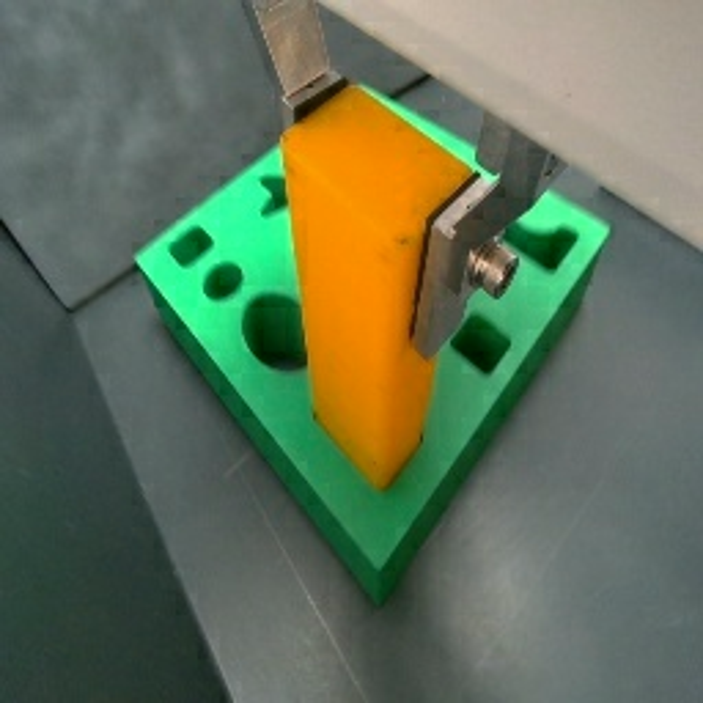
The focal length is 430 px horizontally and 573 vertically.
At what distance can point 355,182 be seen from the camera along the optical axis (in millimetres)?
116

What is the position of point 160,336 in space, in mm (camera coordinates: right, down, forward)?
(-141, -10, 330)

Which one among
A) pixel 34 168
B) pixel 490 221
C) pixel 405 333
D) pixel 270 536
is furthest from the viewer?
pixel 34 168

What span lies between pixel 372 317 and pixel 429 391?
60 millimetres

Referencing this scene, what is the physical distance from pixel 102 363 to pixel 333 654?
0.23m

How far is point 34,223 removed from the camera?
33.3 cm

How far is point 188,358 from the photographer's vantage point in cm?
31.8

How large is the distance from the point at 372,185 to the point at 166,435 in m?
0.23

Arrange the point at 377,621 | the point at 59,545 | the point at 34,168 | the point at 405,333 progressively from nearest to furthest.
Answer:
the point at 405,333 < the point at 59,545 < the point at 377,621 < the point at 34,168

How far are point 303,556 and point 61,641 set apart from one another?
4.76 inches

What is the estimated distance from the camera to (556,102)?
6.5cm

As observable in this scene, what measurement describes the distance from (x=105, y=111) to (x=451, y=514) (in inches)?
13.94

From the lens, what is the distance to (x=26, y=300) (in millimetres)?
294

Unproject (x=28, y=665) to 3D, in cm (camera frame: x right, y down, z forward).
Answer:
(-10.1, 7.5, 13.7)

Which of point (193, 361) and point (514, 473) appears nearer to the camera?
point (514, 473)

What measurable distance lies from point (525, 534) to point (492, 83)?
0.22 metres

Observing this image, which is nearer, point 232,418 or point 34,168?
point 232,418

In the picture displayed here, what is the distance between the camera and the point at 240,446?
28.1 centimetres

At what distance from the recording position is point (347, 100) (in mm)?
133

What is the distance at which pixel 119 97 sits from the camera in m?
0.35

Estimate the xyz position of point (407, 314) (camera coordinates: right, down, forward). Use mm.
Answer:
(19, -9, 126)

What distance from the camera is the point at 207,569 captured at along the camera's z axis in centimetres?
24.4

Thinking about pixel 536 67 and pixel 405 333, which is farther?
pixel 405 333
